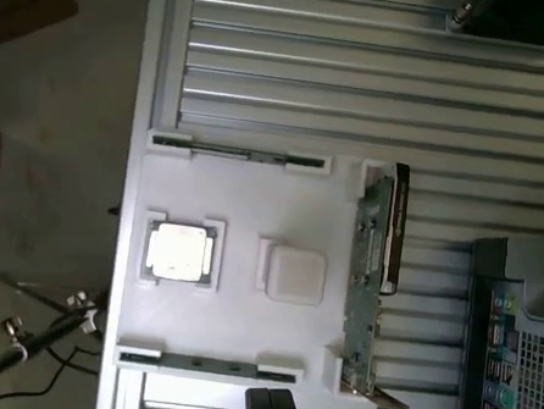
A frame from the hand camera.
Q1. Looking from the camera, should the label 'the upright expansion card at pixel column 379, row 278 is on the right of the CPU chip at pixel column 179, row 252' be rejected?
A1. no

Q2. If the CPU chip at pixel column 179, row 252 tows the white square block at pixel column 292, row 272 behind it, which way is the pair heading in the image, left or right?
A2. left

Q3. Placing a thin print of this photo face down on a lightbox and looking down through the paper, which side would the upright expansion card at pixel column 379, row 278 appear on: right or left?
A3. left

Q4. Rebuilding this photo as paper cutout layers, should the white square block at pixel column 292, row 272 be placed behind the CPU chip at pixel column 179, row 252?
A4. no

